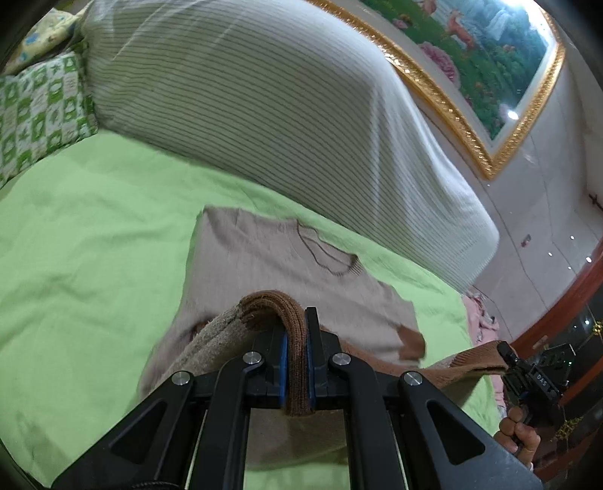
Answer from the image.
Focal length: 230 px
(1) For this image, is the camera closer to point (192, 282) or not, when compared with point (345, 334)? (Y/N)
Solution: Y
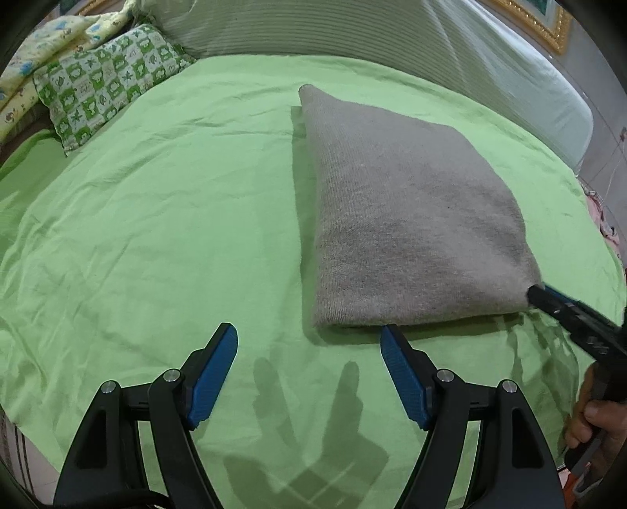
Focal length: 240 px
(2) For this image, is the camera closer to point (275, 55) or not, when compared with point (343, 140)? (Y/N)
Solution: N
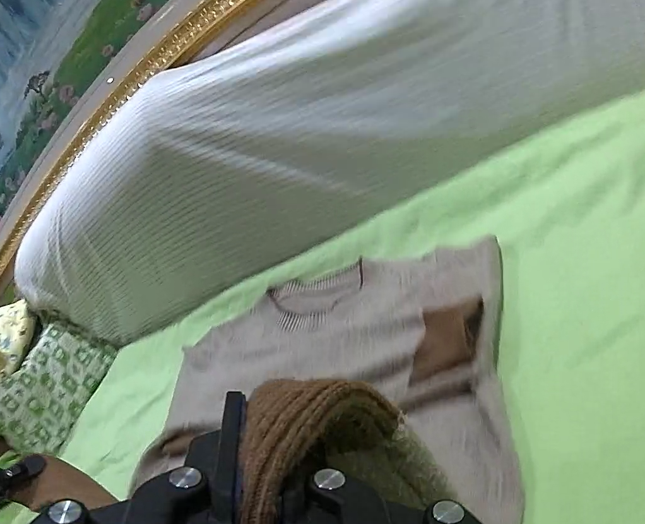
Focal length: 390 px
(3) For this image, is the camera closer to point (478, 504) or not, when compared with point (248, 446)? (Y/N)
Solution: N
